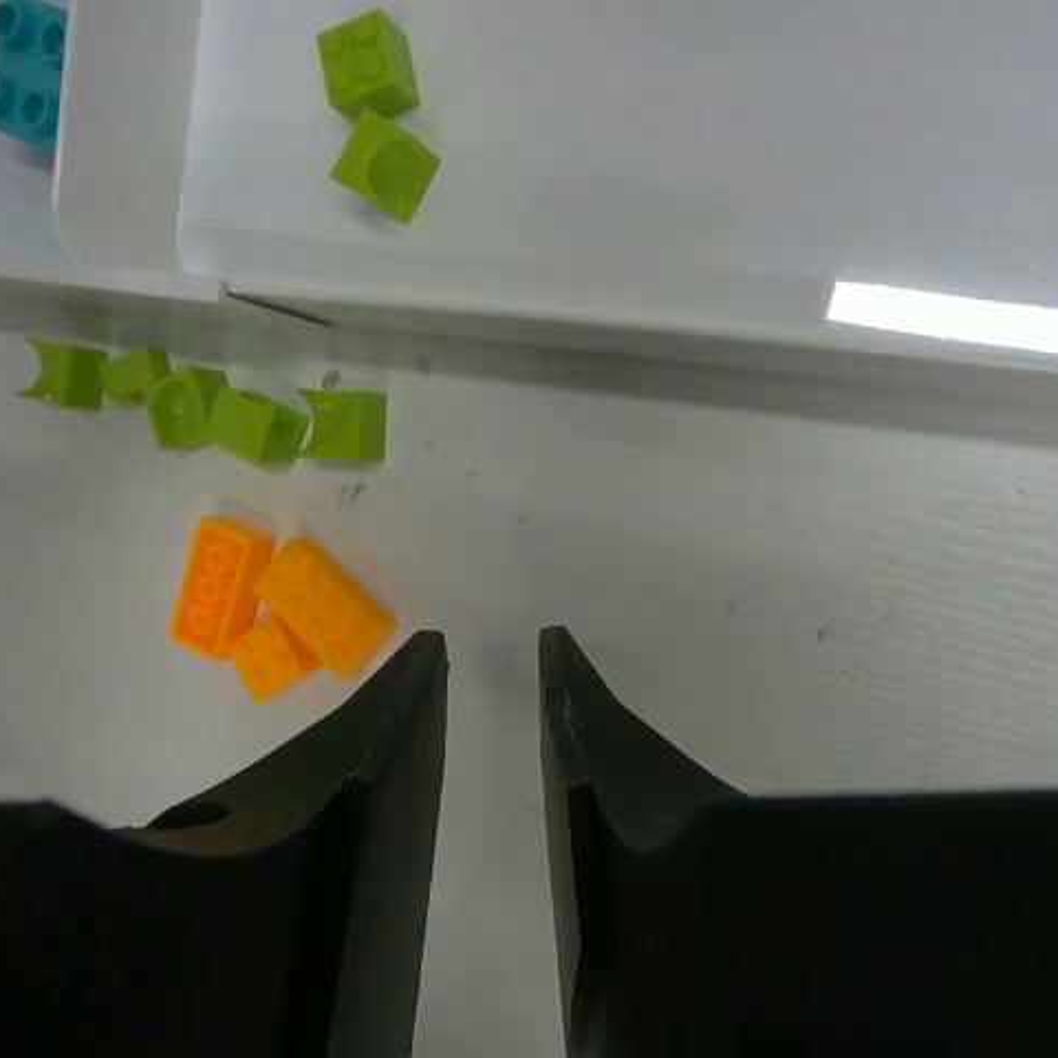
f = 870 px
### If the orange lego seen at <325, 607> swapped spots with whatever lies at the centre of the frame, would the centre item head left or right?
Left.

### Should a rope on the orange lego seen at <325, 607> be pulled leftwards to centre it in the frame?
No.

